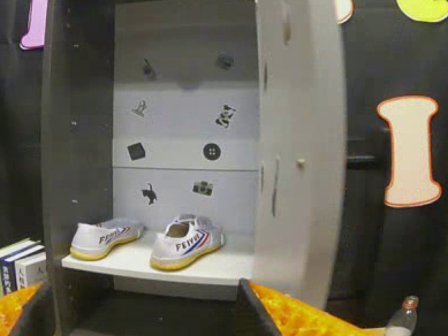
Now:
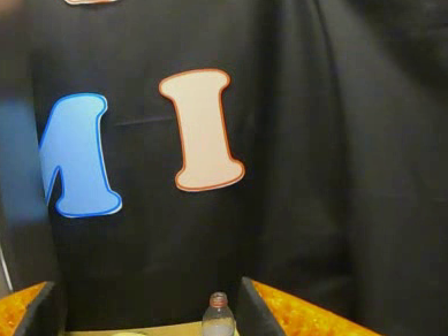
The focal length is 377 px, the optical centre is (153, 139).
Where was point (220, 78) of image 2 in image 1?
[430, 105]
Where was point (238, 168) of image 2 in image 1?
[436, 189]
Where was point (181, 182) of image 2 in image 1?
[388, 198]
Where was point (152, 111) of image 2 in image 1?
[374, 129]
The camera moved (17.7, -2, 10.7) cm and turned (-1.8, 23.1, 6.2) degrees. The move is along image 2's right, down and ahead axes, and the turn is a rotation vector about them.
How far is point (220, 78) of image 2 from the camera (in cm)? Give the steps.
In image 1: (430, 105)
Lens distortion: too large to triangulate
Depth by eye ≈ 88.2 cm
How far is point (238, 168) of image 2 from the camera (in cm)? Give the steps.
In image 1: (436, 189)
Lens distortion: too large to triangulate
Depth by eye ≈ 88.4 cm
